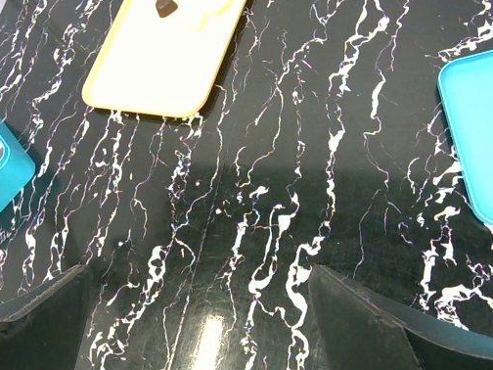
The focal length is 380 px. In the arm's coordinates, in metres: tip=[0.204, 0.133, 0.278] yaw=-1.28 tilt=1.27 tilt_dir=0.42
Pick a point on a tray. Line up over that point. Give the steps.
Tray: at (476, 81)
Where the gripper would land: (304, 335)
Error right in the image ≈ 0.201 m
Error up in the image ≈ 0.245 m
Image right, in the arm's axes = (cos(yaw), sin(yaw)) = (cos(-1.28), sin(-1.28)) = (0.287, -0.958)
Image up, in the arm's axes = (-sin(yaw), cos(yaw)) = (0.958, 0.287)
Move = error right × image right + error up × image up = 0.201 × (0.287, -0.958) + 0.245 × (0.958, 0.287) = (0.292, -0.122) m
New position = tip + move = (0.204, 0.133) + (0.292, -0.122) = (0.496, 0.011) m
Length of the move = √(0.292² + (-0.122)²) = 0.316 m
Lined up before moving (within 0.02 m)? 0.316 ≥ 0.02, so no
